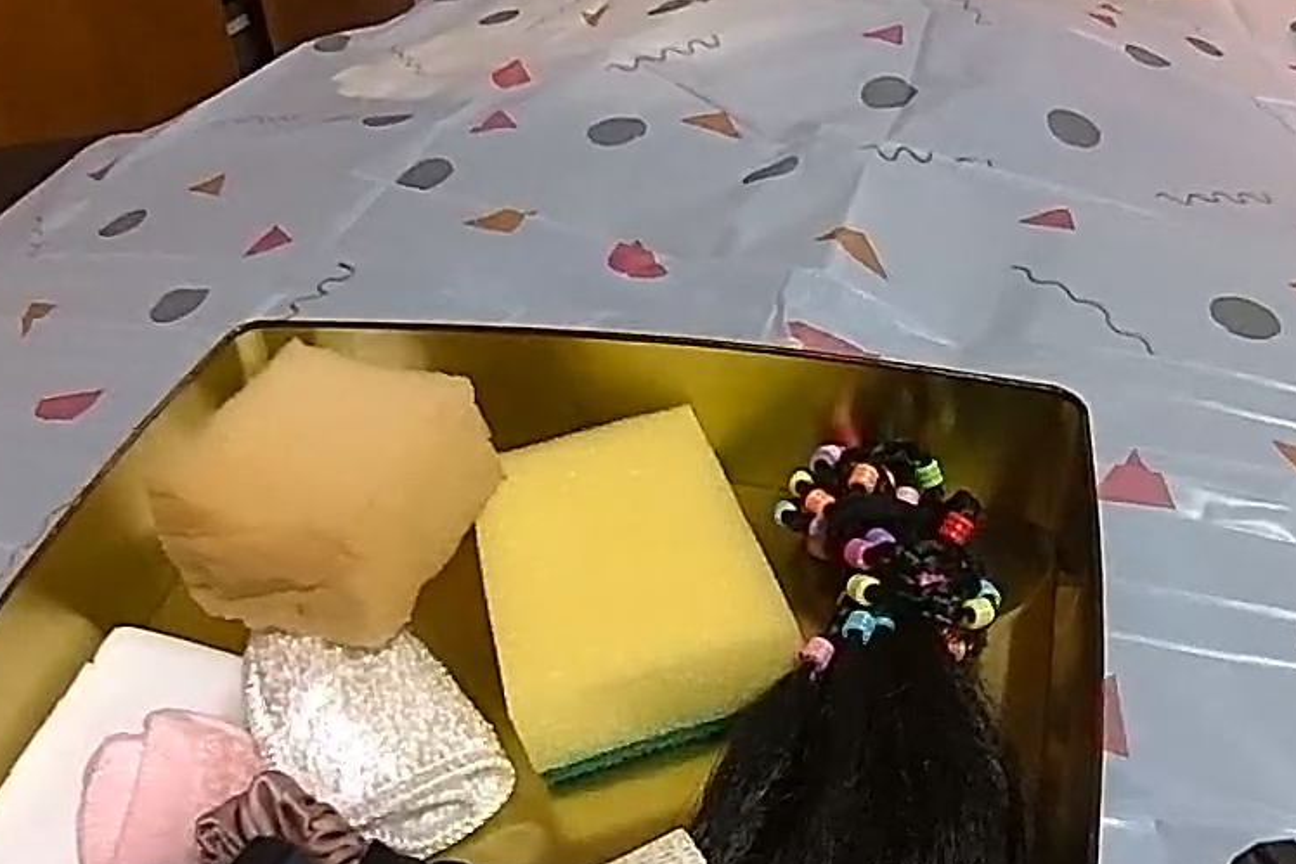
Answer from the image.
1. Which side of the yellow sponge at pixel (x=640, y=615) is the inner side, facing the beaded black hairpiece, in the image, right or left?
right
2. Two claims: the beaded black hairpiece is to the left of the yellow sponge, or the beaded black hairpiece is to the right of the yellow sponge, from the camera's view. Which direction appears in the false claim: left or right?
left
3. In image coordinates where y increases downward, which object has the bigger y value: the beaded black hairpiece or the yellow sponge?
the beaded black hairpiece
